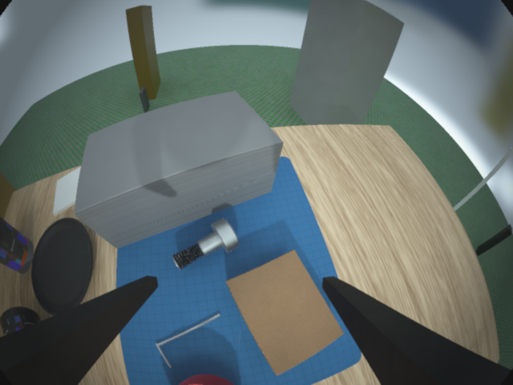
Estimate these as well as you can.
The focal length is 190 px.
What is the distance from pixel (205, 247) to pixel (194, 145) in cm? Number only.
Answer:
10.7
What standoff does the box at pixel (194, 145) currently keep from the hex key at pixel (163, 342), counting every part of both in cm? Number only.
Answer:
11.8
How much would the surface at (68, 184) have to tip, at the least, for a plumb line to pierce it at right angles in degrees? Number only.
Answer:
0
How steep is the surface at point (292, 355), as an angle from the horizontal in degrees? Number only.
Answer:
0
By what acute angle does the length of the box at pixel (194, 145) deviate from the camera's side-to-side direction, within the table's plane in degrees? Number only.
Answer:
27
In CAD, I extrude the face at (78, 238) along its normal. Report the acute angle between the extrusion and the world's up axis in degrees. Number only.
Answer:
1
